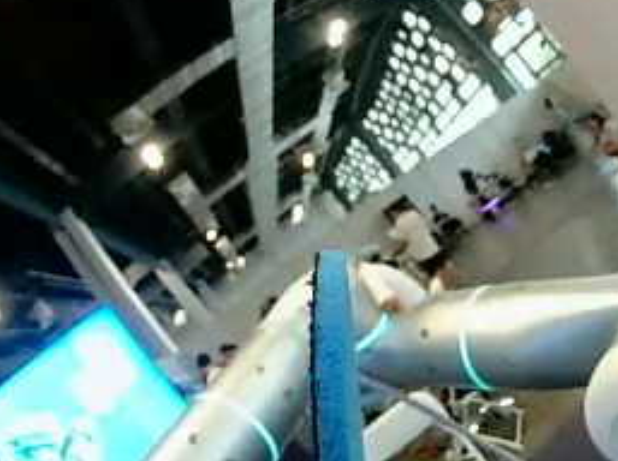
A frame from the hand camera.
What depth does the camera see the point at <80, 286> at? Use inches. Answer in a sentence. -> The point at <80, 286> sits 258.1in from the camera.
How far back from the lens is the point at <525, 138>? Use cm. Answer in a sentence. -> From where the picture was taken, the point at <525, 138> is about 710.3cm away.
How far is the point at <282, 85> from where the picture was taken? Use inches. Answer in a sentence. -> Seen from the camera, the point at <282, 85> lies at a depth of 290.5in.
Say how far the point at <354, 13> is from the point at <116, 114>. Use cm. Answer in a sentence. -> The distance of the point at <354, 13> from the point at <116, 114> is about 351.8cm.
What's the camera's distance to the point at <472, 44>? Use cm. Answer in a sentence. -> From the lens, the point at <472, 44> is about 704.5cm away.
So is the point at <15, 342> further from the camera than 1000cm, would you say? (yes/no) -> no
